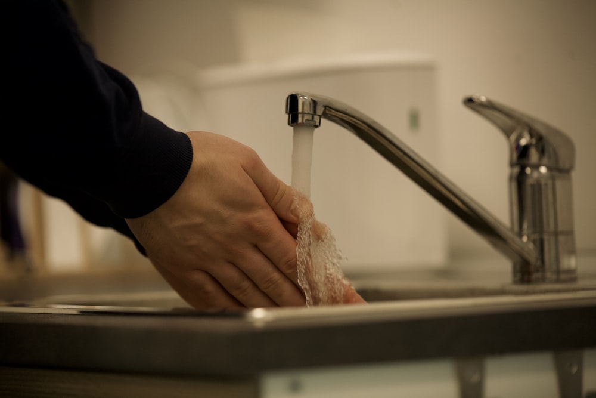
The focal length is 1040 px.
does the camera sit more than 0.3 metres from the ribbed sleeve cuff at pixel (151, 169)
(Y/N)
Y
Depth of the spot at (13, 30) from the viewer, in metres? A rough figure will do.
Looks like 0.59 metres.
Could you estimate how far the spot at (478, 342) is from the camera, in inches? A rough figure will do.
Approximately 22 inches.
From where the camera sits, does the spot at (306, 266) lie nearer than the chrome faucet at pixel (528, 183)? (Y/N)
Y
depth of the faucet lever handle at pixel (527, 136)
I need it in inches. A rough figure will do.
I'd say 32 inches.
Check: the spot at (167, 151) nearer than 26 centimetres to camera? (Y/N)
N
